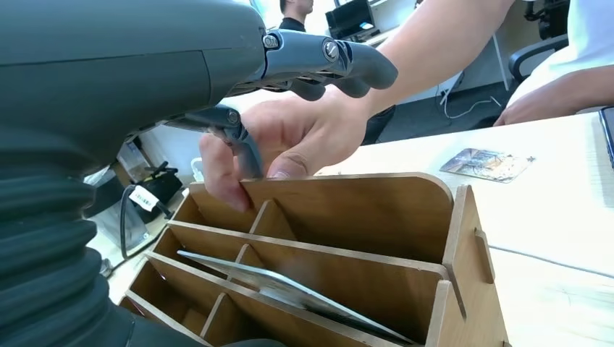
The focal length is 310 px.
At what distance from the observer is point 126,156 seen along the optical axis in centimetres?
90.8

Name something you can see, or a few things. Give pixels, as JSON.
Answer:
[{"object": "grey card", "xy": [289, 293]}]
